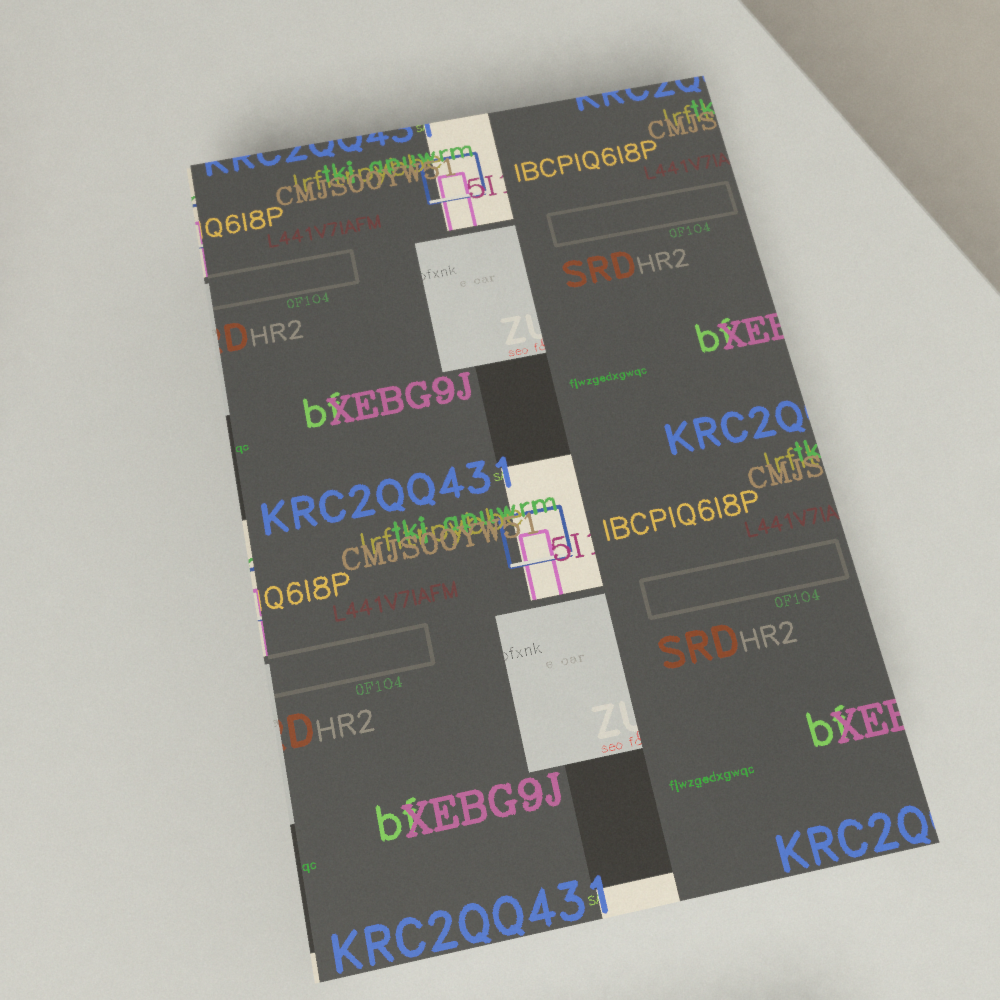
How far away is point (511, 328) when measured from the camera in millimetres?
269

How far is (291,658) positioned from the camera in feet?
0.808

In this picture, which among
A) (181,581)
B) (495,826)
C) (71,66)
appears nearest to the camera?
(495,826)

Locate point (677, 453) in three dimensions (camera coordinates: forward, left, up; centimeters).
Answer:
(26.0, -3.7, 1.0)

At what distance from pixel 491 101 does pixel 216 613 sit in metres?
0.148

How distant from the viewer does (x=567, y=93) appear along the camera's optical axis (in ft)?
1.072

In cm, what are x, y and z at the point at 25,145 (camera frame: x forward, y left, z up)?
(32.0, 12.0, 9.0)

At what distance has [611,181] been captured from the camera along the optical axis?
28.0cm

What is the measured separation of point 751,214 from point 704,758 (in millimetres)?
144

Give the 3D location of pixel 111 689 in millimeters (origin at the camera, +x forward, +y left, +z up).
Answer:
(278, 85, -42)

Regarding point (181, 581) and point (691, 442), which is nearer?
point (691, 442)

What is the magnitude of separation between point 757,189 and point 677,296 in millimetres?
64

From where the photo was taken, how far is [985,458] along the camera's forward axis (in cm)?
29.7

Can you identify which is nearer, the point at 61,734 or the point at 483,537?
the point at 483,537

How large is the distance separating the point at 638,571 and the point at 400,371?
65 millimetres

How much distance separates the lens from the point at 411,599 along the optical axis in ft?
0.821

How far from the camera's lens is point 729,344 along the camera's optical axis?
268 mm

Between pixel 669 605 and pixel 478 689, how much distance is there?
0.136 ft

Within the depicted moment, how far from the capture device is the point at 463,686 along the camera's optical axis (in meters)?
0.245

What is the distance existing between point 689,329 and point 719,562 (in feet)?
0.169

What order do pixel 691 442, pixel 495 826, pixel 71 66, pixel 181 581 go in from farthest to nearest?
pixel 71 66 > pixel 181 581 > pixel 691 442 > pixel 495 826

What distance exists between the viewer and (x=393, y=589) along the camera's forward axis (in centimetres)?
25.1
